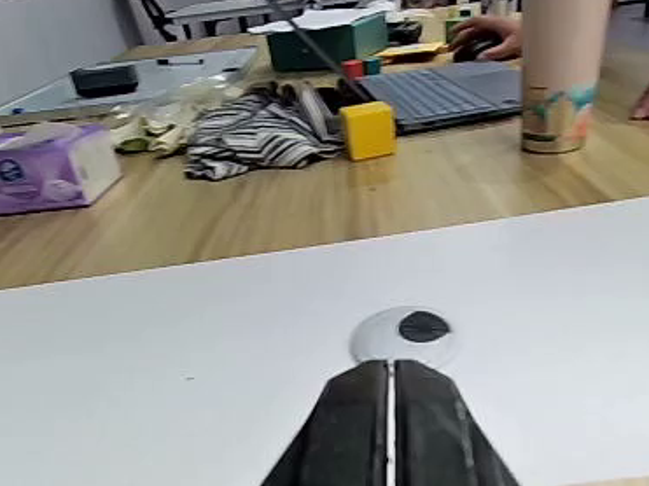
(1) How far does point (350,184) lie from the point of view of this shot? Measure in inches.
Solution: 20.2
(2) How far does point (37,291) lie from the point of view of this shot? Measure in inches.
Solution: 15.2
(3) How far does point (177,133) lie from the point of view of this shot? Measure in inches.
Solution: 27.6
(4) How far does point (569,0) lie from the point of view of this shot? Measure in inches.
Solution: 18.2
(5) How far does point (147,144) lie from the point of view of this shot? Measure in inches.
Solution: 27.7
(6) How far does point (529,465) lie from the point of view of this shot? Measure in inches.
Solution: 7.6
